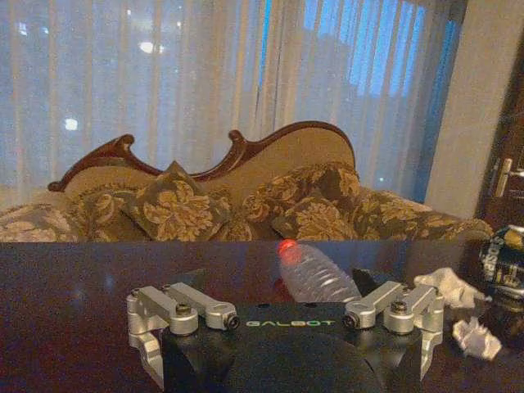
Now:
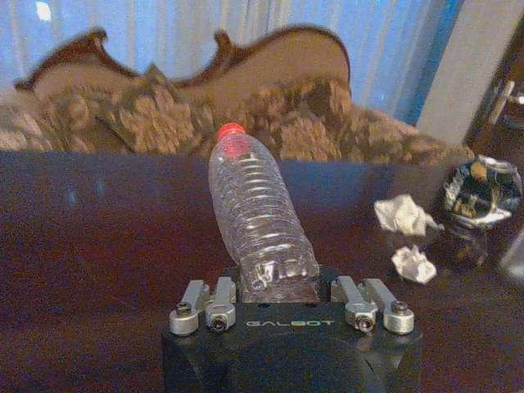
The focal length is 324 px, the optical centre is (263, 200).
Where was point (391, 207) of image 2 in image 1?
[433, 281]
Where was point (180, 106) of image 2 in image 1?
[200, 197]
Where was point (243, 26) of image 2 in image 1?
[253, 126]
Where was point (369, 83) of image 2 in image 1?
[373, 168]
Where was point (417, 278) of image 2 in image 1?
[484, 354]
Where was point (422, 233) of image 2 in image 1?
[471, 306]
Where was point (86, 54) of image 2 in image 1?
[114, 157]
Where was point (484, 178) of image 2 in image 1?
[519, 246]
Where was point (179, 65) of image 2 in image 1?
[195, 161]
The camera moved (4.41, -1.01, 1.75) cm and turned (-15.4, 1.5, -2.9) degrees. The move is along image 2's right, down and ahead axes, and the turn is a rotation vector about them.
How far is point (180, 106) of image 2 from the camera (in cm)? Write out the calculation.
In image 1: (200, 197)
Lens distortion: small
Corrected for the turn = (200, 197) rotated by (15.4, -1.5, 2.9) degrees = (191, 104)
Disparity in x = 191 - 180 = 11 px
Pixels from centre = 191 - 263 = -72 px
Depth = (focal length · move right - pixels from centre · move ahead) / disparity = (324 · 4.41 - (-72) · 1.75) / 11 = (1428.84 - (-126)) / 11 = 1554.84 / 11 = 141.3 cm
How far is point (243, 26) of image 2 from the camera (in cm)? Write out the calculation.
In image 1: (253, 126)
Lens distortion: small
Corrected for the turn = (253, 126) rotated by (15.4, -1.5, 2.9) degrees = (249, 25)
Disparity in x = 249 - 243 = 6 px, too small to triangulate
Estimated depth ≈ 223.7 cm
